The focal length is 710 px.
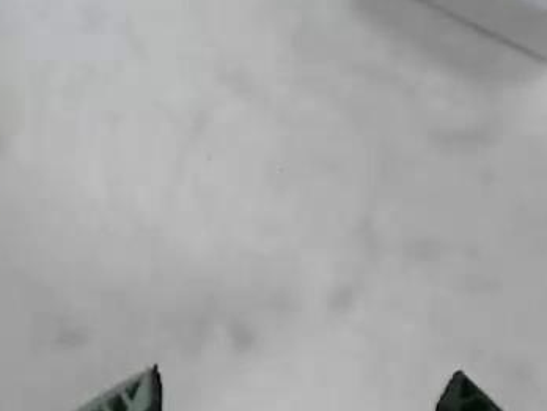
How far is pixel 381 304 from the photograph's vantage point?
160 millimetres

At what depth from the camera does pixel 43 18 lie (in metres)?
0.170

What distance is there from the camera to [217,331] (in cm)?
15.8

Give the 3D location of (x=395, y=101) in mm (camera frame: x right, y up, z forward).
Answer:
(27, 23, 167)

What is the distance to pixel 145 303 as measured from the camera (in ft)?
0.521

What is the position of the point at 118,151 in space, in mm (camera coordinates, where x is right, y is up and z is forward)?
(-36, 13, 165)

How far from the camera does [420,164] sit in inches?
6.50

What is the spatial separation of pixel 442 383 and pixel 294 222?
47mm

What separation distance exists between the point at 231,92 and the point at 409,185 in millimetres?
45

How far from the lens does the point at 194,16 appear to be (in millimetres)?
170

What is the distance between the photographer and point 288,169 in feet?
0.541

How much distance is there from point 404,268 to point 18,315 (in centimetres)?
8.8

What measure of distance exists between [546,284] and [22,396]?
0.117 m

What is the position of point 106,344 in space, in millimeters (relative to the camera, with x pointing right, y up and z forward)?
(-38, -31, 157)

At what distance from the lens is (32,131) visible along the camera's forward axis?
6.53 inches

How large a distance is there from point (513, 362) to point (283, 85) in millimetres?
79

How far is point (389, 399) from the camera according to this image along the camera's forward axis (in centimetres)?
15.7
